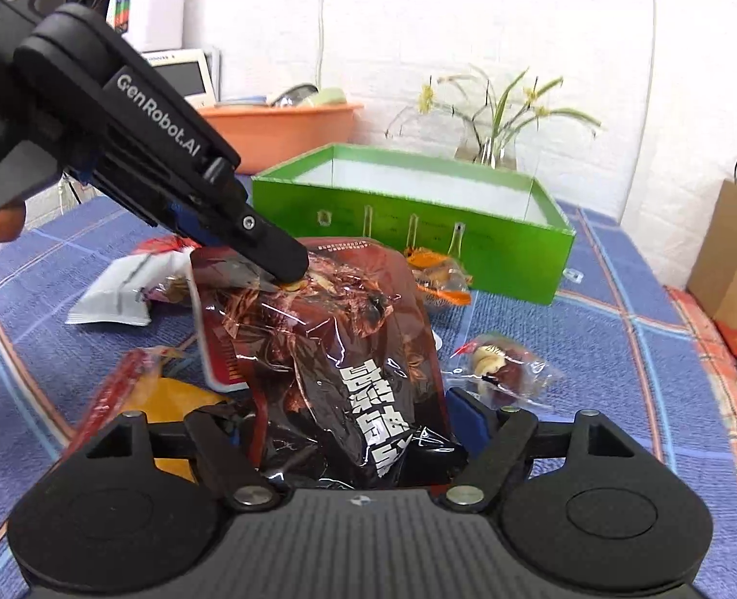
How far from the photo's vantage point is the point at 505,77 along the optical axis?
1.756 ft

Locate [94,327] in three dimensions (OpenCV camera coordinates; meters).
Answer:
(-0.212, 0.021, 0.220)

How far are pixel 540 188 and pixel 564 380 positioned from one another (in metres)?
0.25

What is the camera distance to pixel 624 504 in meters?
0.04

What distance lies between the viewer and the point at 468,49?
1.747 ft

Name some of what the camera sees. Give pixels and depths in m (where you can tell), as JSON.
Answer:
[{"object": "yellow packet", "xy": [173, 413]}, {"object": "glossy dark brown snack bag", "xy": [357, 364], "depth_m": 0.128}]

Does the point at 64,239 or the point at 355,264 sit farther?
the point at 64,239

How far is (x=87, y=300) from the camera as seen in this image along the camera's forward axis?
0.711 ft

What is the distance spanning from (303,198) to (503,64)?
20.17 inches

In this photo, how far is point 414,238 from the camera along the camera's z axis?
28.6 cm

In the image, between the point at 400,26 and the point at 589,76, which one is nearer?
the point at 589,76

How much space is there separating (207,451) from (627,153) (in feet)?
2.44

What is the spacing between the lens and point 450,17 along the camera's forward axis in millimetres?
509

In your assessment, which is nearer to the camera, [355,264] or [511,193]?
[355,264]

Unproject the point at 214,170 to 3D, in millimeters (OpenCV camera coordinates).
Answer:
(-49, -42, 103)

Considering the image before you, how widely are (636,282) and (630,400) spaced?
0.22 m

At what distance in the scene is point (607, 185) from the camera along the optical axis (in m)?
0.55

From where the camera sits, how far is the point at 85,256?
0.31 m
